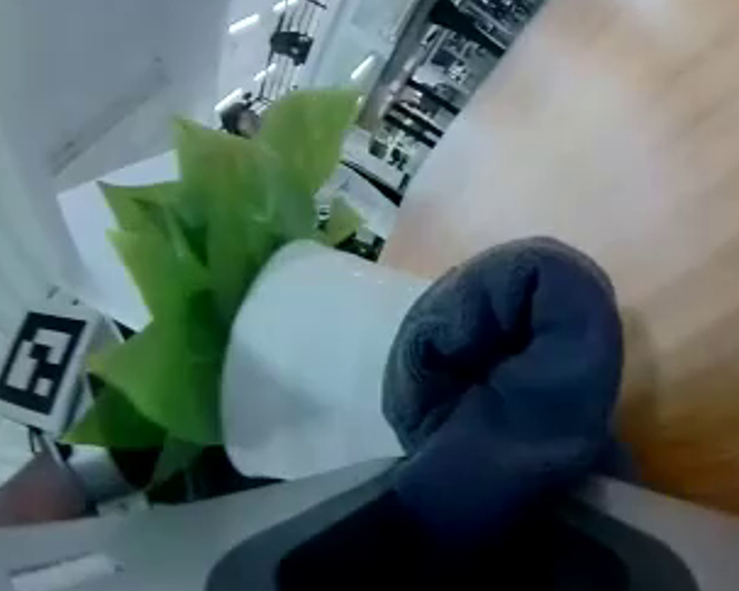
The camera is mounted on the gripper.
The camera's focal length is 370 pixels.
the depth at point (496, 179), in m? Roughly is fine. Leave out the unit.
0.39
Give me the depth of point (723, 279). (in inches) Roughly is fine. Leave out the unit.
3
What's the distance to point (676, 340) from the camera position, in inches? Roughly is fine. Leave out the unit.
4
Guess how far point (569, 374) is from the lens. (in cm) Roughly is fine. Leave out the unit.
7
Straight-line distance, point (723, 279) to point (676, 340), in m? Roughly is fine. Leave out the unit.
0.03
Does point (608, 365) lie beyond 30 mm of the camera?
yes
